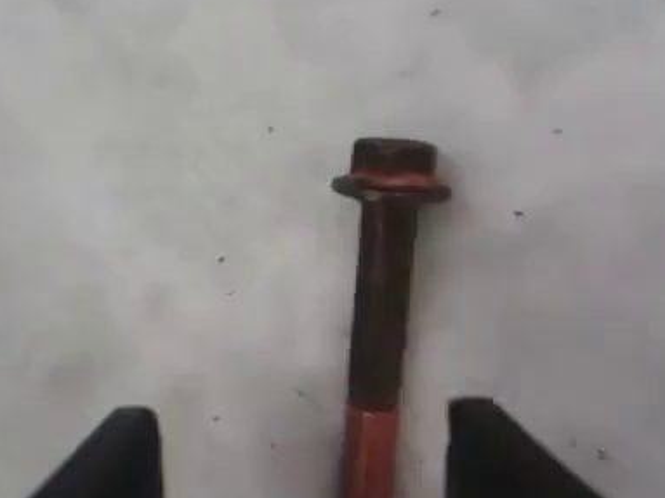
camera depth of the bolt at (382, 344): 15.4 cm
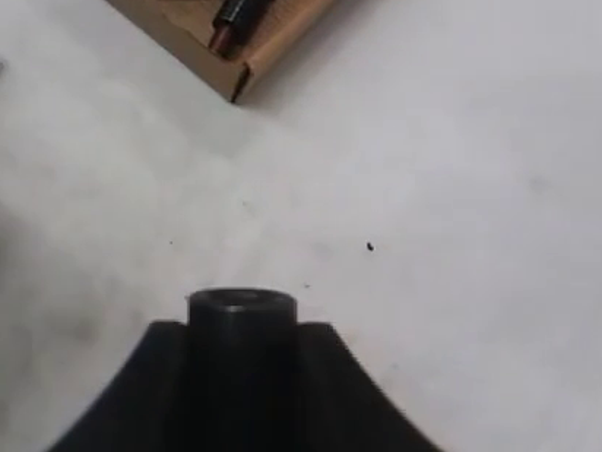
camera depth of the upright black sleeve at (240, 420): 10.6 cm
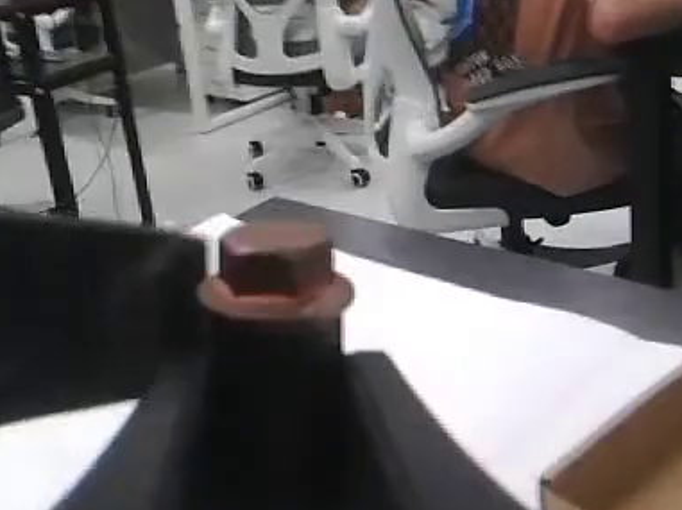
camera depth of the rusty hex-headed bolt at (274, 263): 10.9 cm
